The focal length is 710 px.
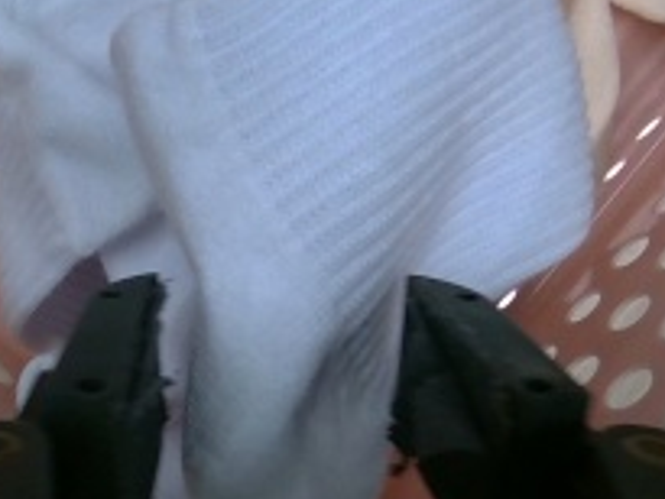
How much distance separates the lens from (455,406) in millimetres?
84

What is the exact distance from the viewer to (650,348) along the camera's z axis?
132 millimetres

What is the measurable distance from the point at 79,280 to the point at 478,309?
6.3 cm

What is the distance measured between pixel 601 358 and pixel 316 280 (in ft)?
0.26

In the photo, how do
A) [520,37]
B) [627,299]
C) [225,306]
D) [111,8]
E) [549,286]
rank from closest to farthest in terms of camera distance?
[225,306], [520,37], [111,8], [627,299], [549,286]

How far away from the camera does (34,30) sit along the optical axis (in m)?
0.12

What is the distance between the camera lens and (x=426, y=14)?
0.10 metres

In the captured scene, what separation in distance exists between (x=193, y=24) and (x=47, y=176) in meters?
0.04

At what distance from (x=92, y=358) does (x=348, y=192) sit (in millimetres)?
37

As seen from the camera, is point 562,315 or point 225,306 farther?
point 562,315

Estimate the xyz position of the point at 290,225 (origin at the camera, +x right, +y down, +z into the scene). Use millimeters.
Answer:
(-5, -3, 86)

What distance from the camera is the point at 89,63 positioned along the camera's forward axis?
0.12m

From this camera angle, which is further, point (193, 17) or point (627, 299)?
point (627, 299)

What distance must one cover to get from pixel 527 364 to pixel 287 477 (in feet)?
0.10

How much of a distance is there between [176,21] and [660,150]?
0.436 ft

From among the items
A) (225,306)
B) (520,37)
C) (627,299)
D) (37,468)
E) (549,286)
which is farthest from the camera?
(549,286)

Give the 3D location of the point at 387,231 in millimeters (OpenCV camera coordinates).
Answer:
(7, -2, 93)

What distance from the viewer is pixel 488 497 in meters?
0.07

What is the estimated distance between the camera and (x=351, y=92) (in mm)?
92

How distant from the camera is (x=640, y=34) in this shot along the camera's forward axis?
183mm

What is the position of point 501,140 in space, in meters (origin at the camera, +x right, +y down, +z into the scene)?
(0.023, -0.015, 0.105)

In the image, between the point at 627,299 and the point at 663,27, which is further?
the point at 663,27

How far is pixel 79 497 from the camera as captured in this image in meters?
0.07
